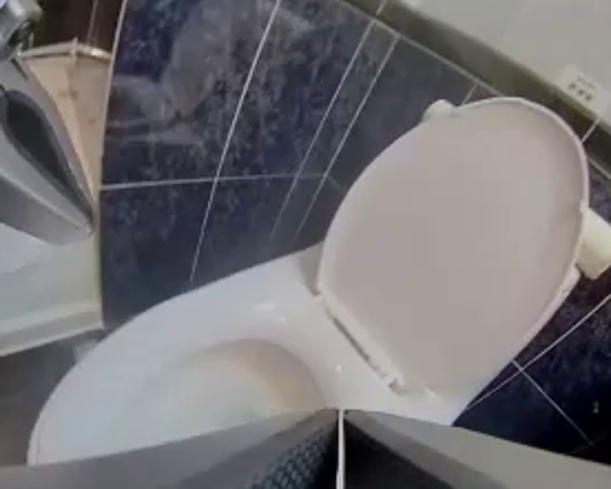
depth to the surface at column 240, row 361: 53.7 centimeters
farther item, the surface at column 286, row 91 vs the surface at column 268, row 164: the surface at column 268, row 164
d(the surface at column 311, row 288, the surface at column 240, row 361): 17.4 centimeters
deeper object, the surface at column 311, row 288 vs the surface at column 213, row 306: the surface at column 311, row 288
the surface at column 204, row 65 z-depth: 49.9 centimeters
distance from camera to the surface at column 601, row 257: 40.7 centimeters
